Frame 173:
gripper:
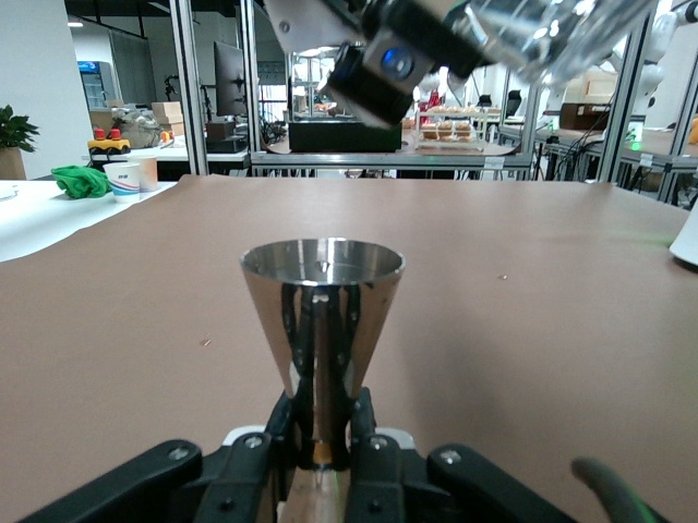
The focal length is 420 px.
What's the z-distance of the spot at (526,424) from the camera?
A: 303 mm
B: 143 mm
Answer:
A: 303 mm
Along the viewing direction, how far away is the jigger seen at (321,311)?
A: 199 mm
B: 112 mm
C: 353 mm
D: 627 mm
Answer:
B: 112 mm
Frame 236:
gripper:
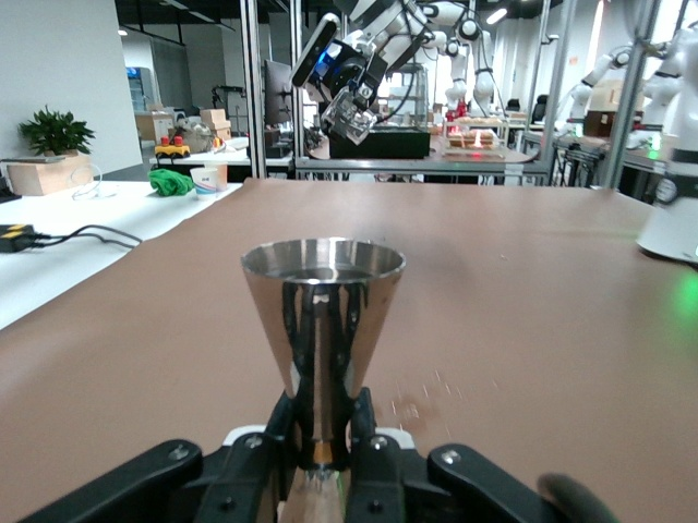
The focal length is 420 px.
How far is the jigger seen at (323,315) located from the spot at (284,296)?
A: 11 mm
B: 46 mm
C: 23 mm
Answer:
A: 11 mm
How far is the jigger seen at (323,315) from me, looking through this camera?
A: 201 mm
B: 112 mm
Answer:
B: 112 mm
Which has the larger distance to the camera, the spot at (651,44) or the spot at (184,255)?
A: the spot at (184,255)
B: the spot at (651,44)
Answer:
B: the spot at (651,44)
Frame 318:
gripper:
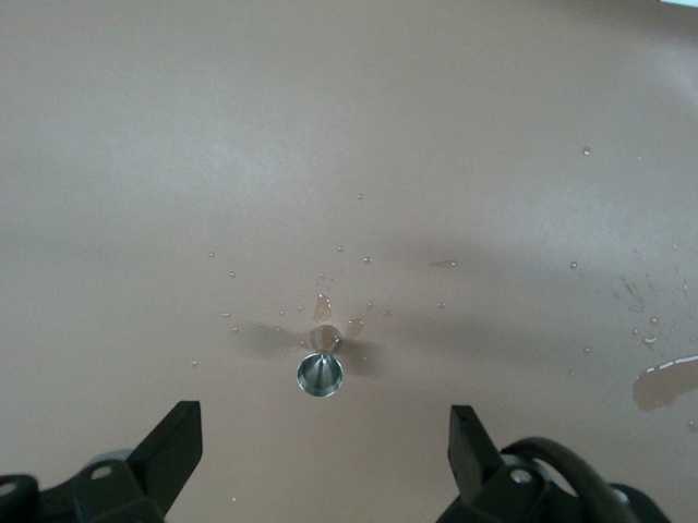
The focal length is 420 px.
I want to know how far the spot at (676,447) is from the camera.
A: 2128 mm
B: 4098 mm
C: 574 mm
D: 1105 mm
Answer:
C: 574 mm
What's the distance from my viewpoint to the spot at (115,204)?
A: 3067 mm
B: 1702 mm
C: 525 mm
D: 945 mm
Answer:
C: 525 mm
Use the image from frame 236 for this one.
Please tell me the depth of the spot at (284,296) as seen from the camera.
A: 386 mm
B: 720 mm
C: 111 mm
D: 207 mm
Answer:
C: 111 mm
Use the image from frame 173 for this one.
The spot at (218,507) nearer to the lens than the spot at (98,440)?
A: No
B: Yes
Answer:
B: Yes
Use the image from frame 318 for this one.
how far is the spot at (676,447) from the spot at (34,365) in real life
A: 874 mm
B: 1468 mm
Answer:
A: 874 mm
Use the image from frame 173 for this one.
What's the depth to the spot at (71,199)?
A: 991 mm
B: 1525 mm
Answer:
A: 991 mm
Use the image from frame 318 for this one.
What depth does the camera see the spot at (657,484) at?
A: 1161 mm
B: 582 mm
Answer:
B: 582 mm
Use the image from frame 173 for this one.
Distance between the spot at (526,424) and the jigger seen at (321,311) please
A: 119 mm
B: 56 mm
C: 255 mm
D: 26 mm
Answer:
C: 255 mm
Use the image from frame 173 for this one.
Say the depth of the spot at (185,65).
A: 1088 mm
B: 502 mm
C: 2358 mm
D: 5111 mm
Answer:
A: 1088 mm
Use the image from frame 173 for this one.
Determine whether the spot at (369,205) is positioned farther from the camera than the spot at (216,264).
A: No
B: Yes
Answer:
B: Yes
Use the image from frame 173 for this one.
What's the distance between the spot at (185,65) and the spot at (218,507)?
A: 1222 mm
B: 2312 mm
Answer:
A: 1222 mm
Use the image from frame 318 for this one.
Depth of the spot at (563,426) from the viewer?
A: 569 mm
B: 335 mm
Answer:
A: 569 mm
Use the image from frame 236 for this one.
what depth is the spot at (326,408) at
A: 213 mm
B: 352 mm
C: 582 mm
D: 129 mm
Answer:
D: 129 mm
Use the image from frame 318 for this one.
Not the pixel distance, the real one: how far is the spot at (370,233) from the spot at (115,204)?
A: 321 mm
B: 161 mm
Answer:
A: 321 mm
